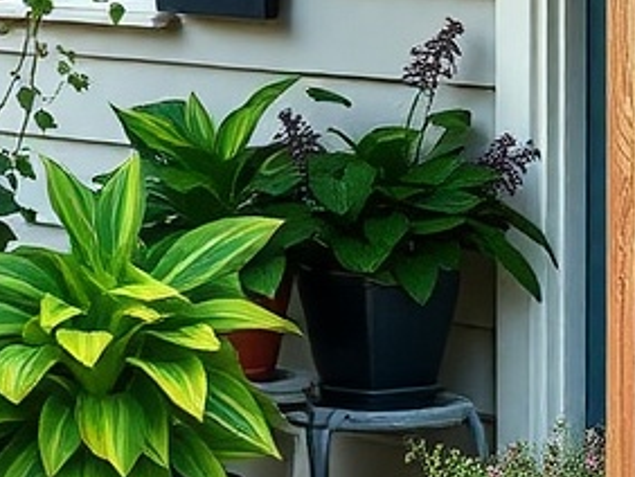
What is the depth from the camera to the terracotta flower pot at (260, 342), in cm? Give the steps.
Edges: (282, 283), (265, 381)
Real size across the view ~ 18.6 cm
Apparent size = sqrt((282 - 265)**2 + (381 - 283)**2) = 99 px
Focal length ~ 3190 px
Distance from the camera = focal length * real size / apparent size = 3190 * 18.6 / 99 = 599.3 cm
